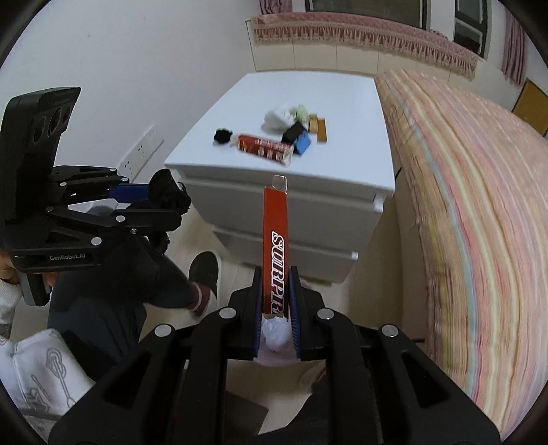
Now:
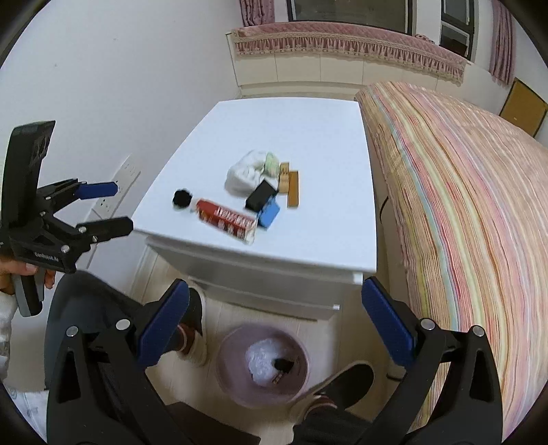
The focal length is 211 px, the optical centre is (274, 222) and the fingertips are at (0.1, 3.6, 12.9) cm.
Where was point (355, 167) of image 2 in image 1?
[372, 122]
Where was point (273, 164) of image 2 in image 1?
[304, 113]
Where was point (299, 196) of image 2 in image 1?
[326, 135]
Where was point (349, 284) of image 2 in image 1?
[371, 211]
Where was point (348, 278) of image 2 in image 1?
[370, 205]
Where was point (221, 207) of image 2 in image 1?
[261, 138]
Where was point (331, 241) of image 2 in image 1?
[355, 165]
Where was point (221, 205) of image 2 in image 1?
[261, 137]
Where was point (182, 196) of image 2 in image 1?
[222, 134]
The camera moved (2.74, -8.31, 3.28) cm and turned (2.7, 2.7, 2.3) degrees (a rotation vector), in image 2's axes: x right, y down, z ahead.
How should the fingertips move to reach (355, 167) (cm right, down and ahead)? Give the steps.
In image 1: (372, 122)
Lens distortion: too large to triangulate
Depth by eye: about 27.5 cm
Right of the camera: about 11.4 cm
Down from the camera: about -7.8 cm
From the fingertips = (right, down, depth) - fingertips = (11.4, -7.8, 27.5) - (0.1, 3.6, 12.9) = (11.3, -11.4, 14.6) cm
Between the fingers? no
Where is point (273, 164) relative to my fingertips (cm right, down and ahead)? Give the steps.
In image 1: (304, 113)
Lens distortion: too large to triangulate
Depth by eye: about 27.7 cm
Right of the camera: about 0.0 cm
Down from the camera: about -7.8 cm
From the fingertips = (right, down, depth) - fingertips = (0.0, -7.8, 27.7) - (0.1, 3.6, 12.9) = (-0.1, -11.4, 14.8) cm
Between the fingers? no
